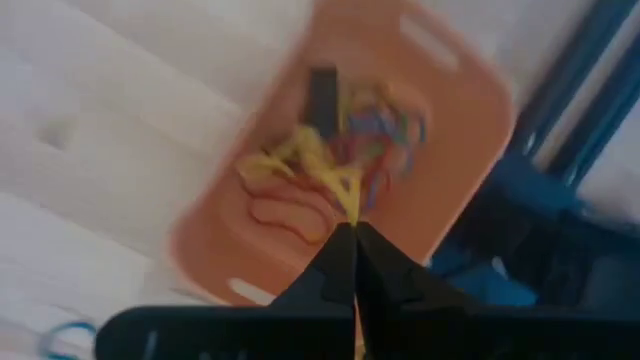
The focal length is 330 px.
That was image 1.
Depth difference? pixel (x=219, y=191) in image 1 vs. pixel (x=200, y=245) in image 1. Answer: 51 millimetres
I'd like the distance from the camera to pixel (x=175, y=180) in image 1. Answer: 257 millimetres
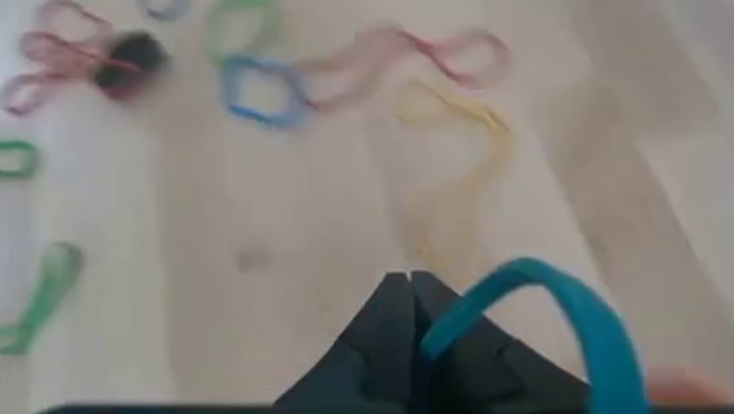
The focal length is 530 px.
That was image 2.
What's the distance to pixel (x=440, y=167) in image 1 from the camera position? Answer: 245 millimetres
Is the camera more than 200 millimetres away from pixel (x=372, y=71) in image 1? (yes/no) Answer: yes
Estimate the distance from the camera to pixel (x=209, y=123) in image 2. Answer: 349 millimetres
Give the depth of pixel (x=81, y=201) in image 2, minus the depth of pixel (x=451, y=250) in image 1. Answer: 62 millimetres
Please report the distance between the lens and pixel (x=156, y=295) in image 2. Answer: 309 millimetres
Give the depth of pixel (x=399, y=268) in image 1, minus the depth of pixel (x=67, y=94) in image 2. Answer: -314 millimetres
